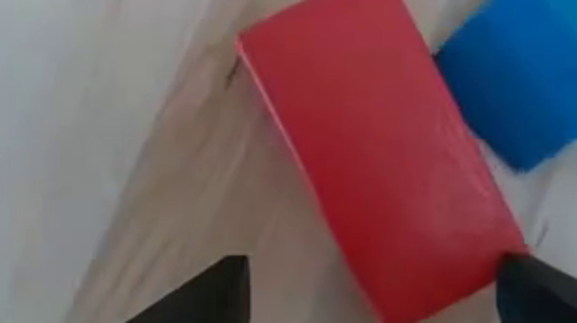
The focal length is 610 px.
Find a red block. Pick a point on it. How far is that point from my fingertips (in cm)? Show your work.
Where the fingertips would meet: at (383, 285), depth: about 10.9 cm
Red block: at (337, 57), depth: about 10.5 cm
Forward = object depth - fingertip depth = 10.5 - 10.9 = -0.4 cm
Right of the fingertips: about -0.8 cm
Down from the fingertips: about -4.0 cm
Distance = sqrt(forward^2 + right^2 + down^2) = sqrt((-0.4)^2 + (-0.8)^2 + (-4.0)^2) = 4.1 cm
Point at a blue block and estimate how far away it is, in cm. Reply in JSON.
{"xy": [545, 57], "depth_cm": 10.9}
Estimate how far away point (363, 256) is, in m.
0.105
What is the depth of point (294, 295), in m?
0.119
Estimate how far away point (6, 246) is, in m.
0.117
